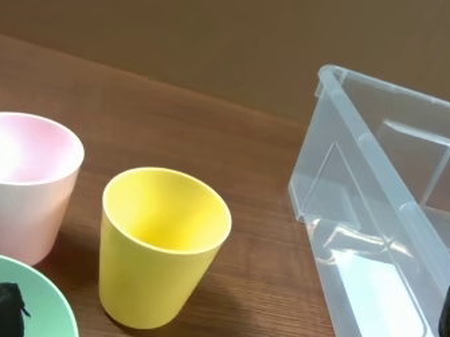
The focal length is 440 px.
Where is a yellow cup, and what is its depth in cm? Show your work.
Location: (167, 215)
Edge pixels: (159, 325), (169, 170)
Apparent size = sqrt((169 - 159)^2 + (325 - 170)^2) = 155 px
True size: about 9.8 cm
Depth = focal length * true size / apparent size = 440 * 9.8 / 155 = 27.8 cm
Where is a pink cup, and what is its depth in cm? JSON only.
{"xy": [14, 155], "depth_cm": 29.5}
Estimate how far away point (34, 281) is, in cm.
23.2
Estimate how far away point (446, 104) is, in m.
0.471
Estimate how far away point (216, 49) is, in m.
0.588
